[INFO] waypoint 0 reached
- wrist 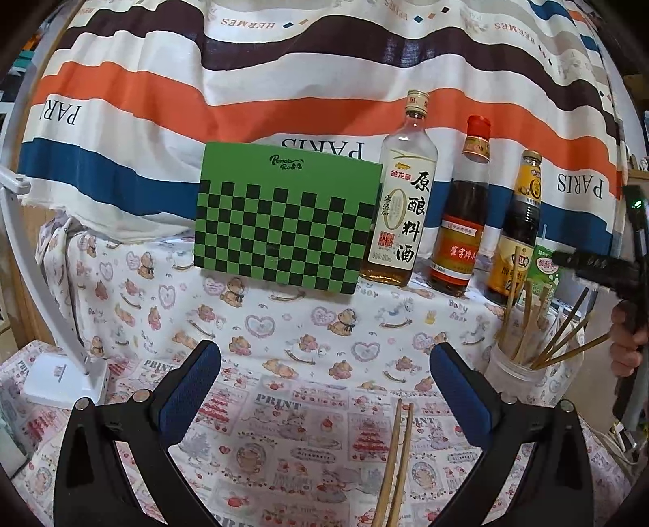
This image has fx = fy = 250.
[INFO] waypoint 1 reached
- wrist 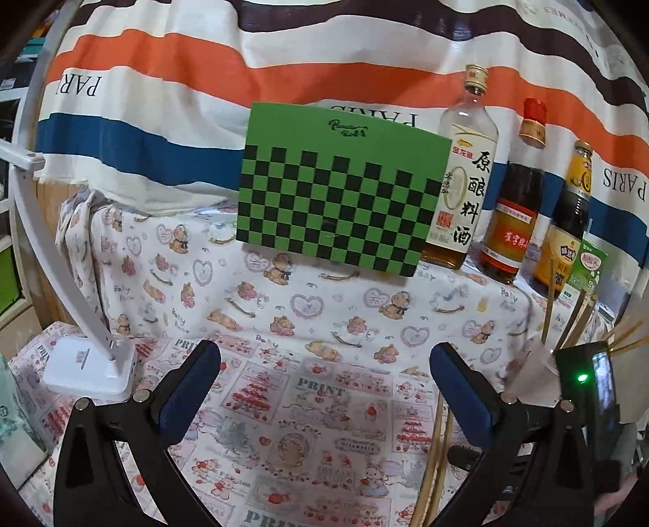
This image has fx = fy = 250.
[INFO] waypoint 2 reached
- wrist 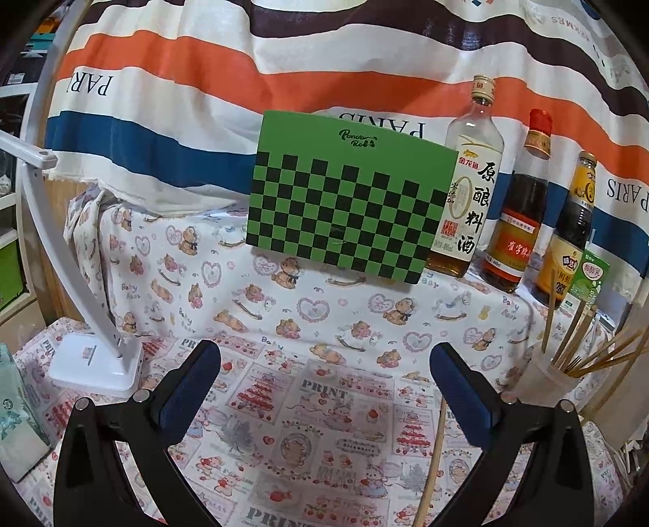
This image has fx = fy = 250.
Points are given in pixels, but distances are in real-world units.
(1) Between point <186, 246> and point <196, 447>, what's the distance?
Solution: About 22.9 centimetres, straight-line.
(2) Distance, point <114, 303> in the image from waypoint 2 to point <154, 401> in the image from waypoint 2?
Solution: The distance is about 36.7 centimetres.
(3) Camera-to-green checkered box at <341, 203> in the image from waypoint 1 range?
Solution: I'd estimate 20.3 centimetres.
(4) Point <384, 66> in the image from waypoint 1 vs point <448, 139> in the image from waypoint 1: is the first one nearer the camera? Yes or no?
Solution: no
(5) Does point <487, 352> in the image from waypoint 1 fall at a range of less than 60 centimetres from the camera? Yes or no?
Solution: yes
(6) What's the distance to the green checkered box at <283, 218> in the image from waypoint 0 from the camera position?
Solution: That's 22.7 centimetres.
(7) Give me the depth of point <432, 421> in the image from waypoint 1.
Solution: I'd say 22.8 centimetres.
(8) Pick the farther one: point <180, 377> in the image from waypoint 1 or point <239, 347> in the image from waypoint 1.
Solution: Farther: point <239, 347> in the image from waypoint 1
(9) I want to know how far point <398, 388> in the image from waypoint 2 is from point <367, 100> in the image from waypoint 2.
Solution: The distance is about 37.5 centimetres.
